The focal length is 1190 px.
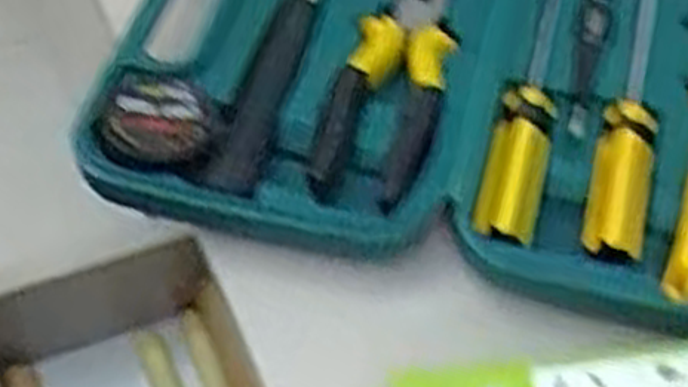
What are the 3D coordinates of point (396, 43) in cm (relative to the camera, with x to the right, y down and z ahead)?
(2.7, -7.6, 59.9)

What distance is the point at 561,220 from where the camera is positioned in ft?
1.863

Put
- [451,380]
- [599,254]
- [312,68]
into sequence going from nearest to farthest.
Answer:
1. [451,380]
2. [599,254]
3. [312,68]

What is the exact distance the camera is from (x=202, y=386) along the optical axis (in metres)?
0.740

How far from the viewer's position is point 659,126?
1.782 feet

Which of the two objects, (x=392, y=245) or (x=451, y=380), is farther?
(x=392, y=245)

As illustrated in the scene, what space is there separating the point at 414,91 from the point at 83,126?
0.527 ft

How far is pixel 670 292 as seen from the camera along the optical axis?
49.3cm

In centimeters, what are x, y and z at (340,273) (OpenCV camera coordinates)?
(-0.2, 3.4, 51.3)

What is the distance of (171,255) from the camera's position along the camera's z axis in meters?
0.757

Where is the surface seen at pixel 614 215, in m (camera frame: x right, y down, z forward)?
(0.130, 0.011, 0.574)

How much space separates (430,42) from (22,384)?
32.7 centimetres

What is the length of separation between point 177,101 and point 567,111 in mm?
183

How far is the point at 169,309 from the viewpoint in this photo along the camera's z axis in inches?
30.09

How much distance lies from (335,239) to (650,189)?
154mm

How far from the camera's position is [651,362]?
0.459m

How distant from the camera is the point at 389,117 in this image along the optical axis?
0.578 meters

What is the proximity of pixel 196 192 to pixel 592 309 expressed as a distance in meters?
0.176

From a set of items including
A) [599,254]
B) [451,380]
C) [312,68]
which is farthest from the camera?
[312,68]

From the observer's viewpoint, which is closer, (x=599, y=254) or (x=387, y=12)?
(x=599, y=254)

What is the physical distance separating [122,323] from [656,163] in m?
0.385

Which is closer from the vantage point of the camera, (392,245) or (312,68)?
(392,245)

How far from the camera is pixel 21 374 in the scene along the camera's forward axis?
715 mm
